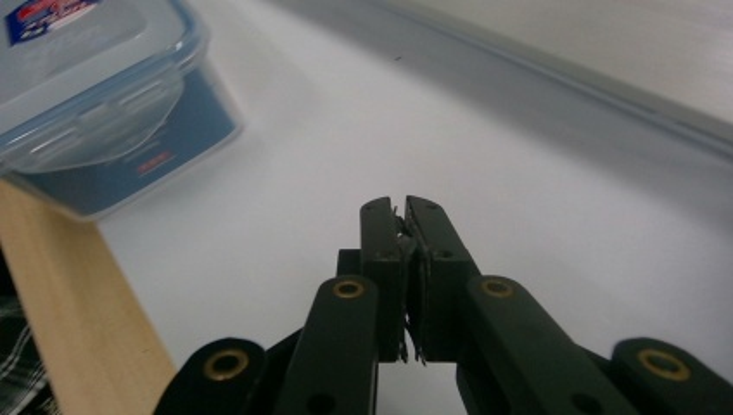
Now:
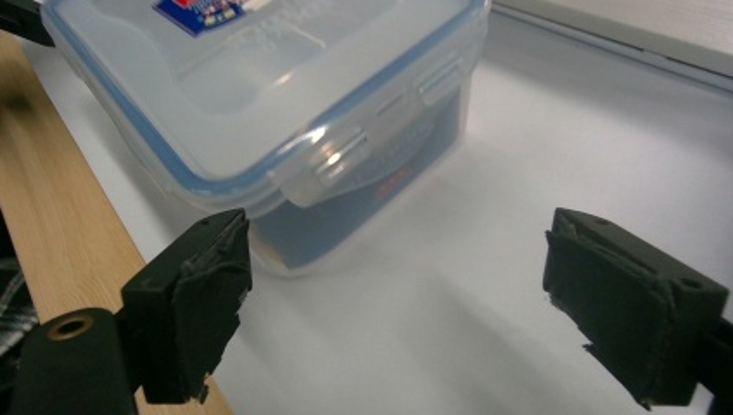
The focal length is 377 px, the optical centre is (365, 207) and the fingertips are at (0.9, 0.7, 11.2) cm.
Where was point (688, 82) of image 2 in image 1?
[699, 147]
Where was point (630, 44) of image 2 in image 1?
[643, 105]
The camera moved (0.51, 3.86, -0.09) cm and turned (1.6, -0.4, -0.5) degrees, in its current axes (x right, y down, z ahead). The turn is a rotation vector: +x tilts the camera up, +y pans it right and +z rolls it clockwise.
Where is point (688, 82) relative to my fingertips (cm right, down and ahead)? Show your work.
Match in image 1: (699, 147)
Lens distortion: small
With the camera's turn undone = (699, 147) rotated by (-1.6, 0.4, 0.5) degrees = (703, 160)
Shift in y = 160 - 82 = 78 px
Pixels from centre = 160 - 207 = -47 px
Depth = (focal length · move down - pixels from centre · move ahead) / shift = (377 · 3.86 - (-47) · (-0.09)) / 78 = (1455.22 - 4.23) / 78 = 1450.99 / 78 = 18.6 cm
Right of the camera ≈ 16.1 cm
Down from the camera ≈ -6.3 cm
From the fingertips = (right, down, depth) - fingertips = (16.1, -6.3, 18.6) - (0.9, 0.7, 11.2) = (15.2, -7.0, 7.4) cm
If I closed now, would that point be between the fingertips? no
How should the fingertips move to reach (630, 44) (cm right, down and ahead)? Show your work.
Match in image 1: (643, 105)
Lens distortion: small
With the camera's turn undone = (643, 105) rotated by (-1.6, 0.4, 0.5) degrees = (646, 118)
Shift in y = 118 - 44 = 74 px
Pixels from centre = 118 - 207 = -89 px
Depth = (focal length · move down - pixels from centre · move ahead) / shift = (377 · 3.86 - (-89) · (-0.09)) / 74 = (1455.22 - 8.01) / 74 = 1447.21 / 74 = 19.6 cm
Right of the camera ≈ 13.9 cm
Down from the camera ≈ -8.6 cm
From the fingertips = (right, down, depth) - fingertips = (13.9, -8.6, 19.6) - (0.9, 0.7, 11.2) = (13.0, -9.3, 8.4) cm
If I closed now, would that point be between the fingertips? no
